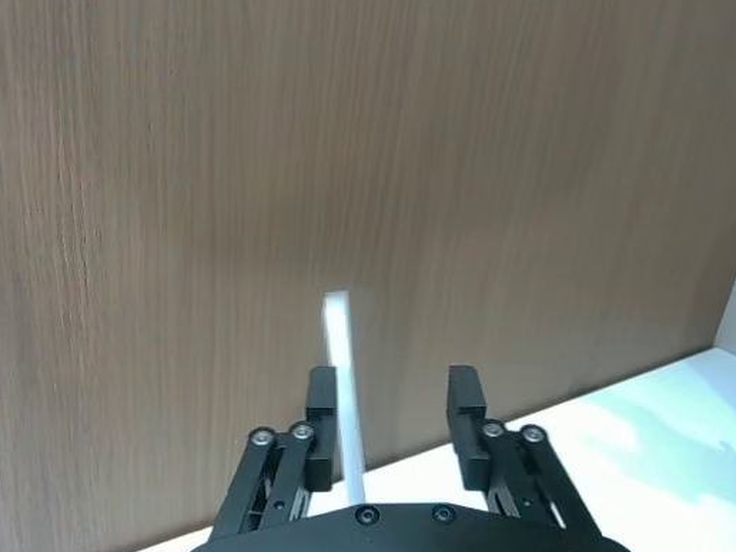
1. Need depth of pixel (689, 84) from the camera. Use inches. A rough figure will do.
I'd say 19 inches.
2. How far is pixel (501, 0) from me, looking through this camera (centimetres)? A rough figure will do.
Estimated at 34 centimetres.
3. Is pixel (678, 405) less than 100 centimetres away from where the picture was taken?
Yep
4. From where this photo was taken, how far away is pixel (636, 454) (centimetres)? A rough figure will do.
49 centimetres, roughly.
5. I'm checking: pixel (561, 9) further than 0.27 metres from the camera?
Yep
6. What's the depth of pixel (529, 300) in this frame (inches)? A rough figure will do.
19 inches from the camera.
